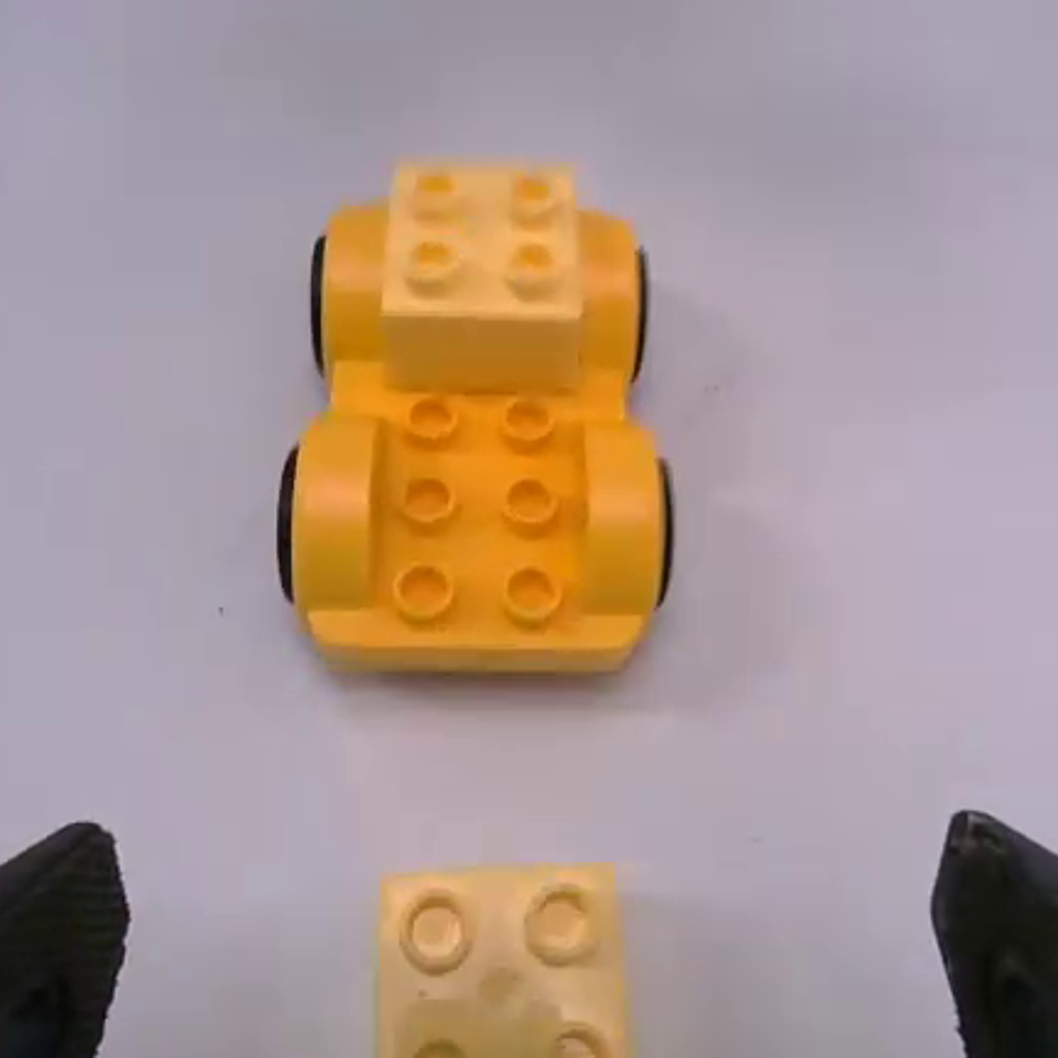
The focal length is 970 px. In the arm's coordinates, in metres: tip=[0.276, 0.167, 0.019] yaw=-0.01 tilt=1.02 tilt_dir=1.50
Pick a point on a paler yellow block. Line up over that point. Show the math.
Paler yellow block: at (503, 961)
Going straight down, the gripper lands at: (502, 936)
Gap right in the image ~ 0.001 m
Gap up in the image ~ -0.003 m
Image right, in the arm's axes = (cos(yaw), sin(yaw)) = (cos(-0.01), sin(-0.01)) = (1.000, -0.010)
Image up, in the arm's axes = (-sin(yaw), cos(yaw)) = (0.010, 1.000)
Move = gap right * image right + gap up * image up = 0.001 * (1.000, -0.010) + (-0.003) * (0.010, 1.000) = (0.001, -0.003) m
Goal = tip + move = (0.276, 0.167) + (0.001, -0.003) = (0.277, 0.164) m
Distance to move = sqrt(0.001**2 + (-0.003)**2) = 0.003 m
Lined up before the move (within 0.02 m)? 0.003 < 0.02, so yes
